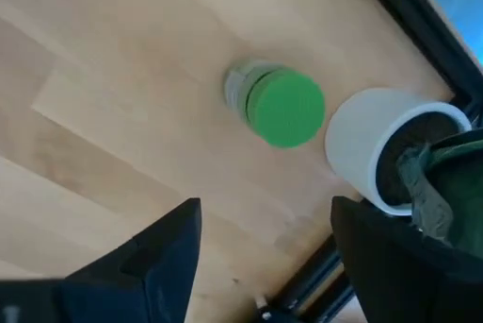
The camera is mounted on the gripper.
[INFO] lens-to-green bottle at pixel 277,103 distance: 0.171 metres
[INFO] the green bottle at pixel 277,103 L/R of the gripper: right
